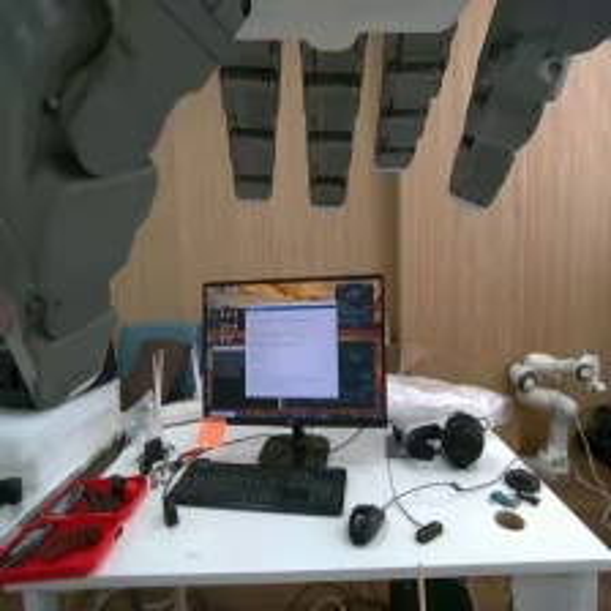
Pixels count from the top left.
nearer the camera, the keyboard seen at 260,489 or the mouse seen at 366,525: The mouse
the white desk seen at 407,549 camera distance: 29.2 inches
object length the monitor seen at 293,355: 20.2 inches
